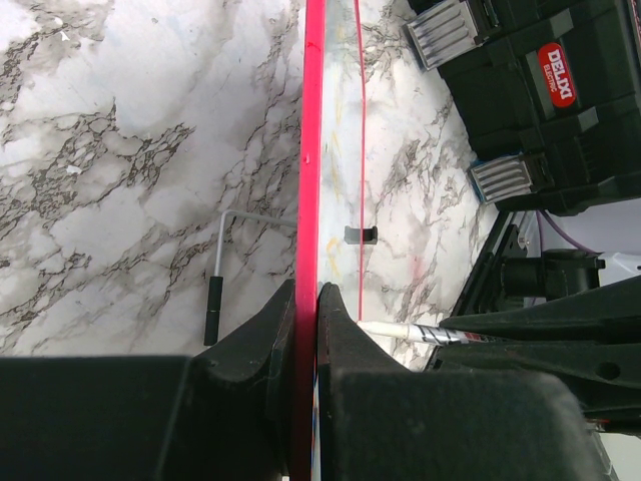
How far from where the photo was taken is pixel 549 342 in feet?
0.657

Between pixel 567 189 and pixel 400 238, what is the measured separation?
0.855 ft

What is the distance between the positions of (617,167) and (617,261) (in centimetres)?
12.0

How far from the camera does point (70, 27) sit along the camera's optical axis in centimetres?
25.2

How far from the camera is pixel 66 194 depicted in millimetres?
245

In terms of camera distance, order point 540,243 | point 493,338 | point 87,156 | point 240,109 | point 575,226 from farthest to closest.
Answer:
point 575,226 → point 540,243 → point 240,109 → point 87,156 → point 493,338

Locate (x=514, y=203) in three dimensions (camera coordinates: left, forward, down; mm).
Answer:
(-302, 616, -65)

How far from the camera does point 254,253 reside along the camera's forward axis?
0.334 metres

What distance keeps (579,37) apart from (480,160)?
20.9 cm

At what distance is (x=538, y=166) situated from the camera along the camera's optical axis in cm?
53.3

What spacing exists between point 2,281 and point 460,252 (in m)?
0.508

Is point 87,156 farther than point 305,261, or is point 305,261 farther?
point 87,156

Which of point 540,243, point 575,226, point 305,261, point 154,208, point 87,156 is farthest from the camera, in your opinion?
point 575,226

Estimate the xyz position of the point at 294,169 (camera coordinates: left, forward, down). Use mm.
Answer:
(26, 368, -71)

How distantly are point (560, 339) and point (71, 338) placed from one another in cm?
28.3

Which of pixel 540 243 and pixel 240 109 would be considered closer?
pixel 240 109

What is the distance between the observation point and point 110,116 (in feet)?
0.870

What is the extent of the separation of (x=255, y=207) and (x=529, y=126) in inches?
15.19

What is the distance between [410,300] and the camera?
47.5cm

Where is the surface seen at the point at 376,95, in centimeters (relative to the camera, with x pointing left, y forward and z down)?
(-6.2, 45.5, -17.4)

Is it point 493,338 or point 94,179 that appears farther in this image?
point 94,179

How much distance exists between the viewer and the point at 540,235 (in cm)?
75.2

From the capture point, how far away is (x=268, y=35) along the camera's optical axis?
35.8cm
